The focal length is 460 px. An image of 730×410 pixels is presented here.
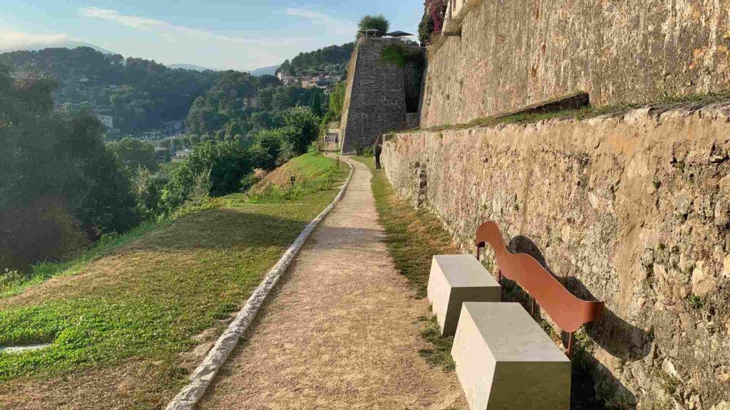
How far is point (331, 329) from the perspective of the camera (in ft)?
14.9

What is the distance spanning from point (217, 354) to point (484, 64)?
11.7 m

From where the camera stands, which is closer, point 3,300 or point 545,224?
point 545,224

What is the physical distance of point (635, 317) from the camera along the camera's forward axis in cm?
262

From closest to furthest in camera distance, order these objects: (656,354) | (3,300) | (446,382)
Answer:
(656,354) < (446,382) < (3,300)

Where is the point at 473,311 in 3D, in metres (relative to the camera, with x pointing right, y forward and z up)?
(0.81, 3.41, -0.80)

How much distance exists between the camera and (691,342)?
2.19m

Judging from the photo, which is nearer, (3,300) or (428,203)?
(3,300)

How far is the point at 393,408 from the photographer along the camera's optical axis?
3.20 m

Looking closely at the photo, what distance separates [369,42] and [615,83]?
1197 inches

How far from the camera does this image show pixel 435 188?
9258 millimetres

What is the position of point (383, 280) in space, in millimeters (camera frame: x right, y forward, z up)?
(245, 6152, -1024)

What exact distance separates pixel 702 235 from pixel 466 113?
548 inches

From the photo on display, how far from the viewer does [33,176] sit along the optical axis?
21016 mm

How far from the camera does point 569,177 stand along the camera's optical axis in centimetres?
363

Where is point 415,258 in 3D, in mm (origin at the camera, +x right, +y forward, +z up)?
(808, 7230, -842)

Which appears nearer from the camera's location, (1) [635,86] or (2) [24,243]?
(1) [635,86]

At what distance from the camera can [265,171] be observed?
1572 inches

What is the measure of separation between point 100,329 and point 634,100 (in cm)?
611

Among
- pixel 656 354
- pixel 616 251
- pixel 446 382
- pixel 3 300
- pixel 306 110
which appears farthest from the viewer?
pixel 306 110

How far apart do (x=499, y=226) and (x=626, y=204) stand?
2.48 m

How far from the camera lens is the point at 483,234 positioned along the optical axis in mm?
5426

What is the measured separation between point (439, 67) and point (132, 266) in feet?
62.5
